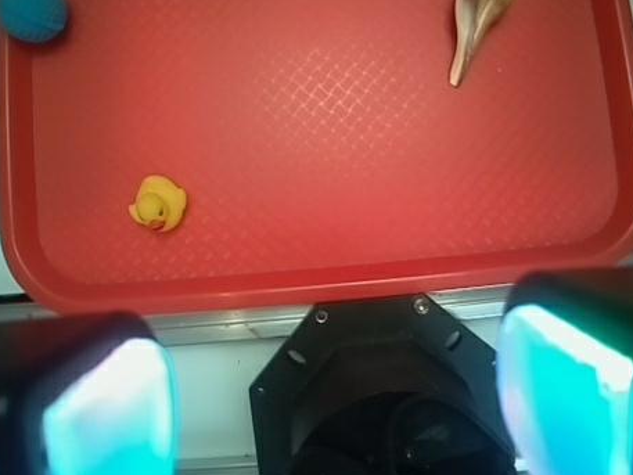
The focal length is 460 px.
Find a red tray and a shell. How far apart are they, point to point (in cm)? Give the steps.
Red tray: pixel (335, 276), depth ≈ 28.6 cm
Shell: pixel (481, 11), depth ≈ 29.6 cm
Difference in the image plane ≈ 19.5 cm
Depth difference = 29.6 - 28.6 = 1.0 cm
Total distance = sqrt(difference in the image plane^2 + depth difference^2) = sqrt(19.5^2 + 1.0^2) = 19.5 cm
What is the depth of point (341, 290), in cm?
28.0
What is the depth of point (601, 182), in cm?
30.4
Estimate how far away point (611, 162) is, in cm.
30.5
